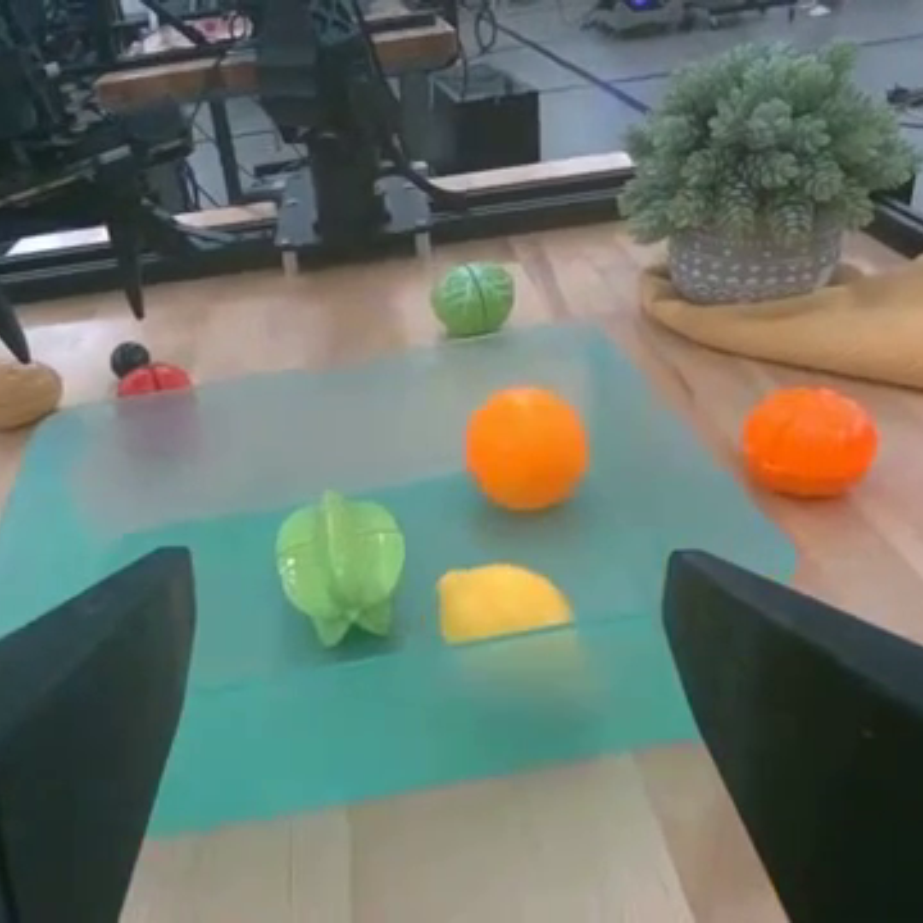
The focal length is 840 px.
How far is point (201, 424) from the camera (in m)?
0.379
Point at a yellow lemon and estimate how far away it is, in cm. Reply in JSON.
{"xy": [498, 598], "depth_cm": 29.4}
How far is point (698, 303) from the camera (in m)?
0.481
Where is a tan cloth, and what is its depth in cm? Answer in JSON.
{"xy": [908, 329], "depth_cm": 41.9}
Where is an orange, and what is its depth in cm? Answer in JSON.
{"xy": [526, 434], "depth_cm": 35.2}
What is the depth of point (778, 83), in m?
0.414
